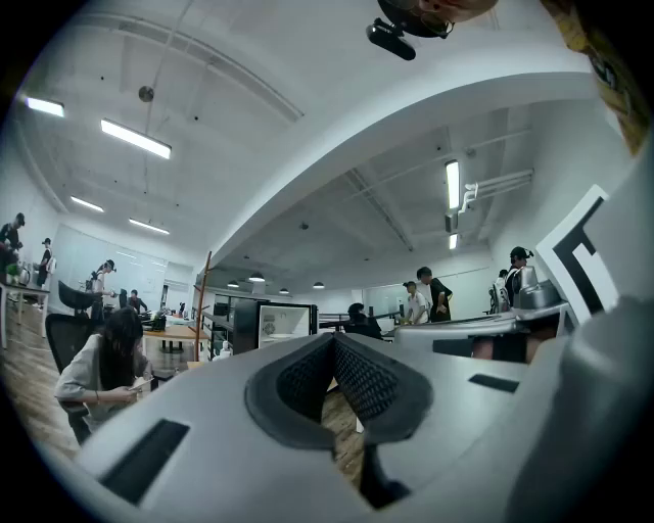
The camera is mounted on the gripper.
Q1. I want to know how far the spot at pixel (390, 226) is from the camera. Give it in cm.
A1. 394.5 centimeters

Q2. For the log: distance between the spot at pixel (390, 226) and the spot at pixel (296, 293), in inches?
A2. 181.1 inches

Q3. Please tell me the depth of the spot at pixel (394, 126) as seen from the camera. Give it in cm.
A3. 67.2 centimeters

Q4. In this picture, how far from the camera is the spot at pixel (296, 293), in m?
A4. 6.451 meters

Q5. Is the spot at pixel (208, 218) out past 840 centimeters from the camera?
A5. no

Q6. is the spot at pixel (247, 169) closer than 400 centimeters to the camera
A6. yes

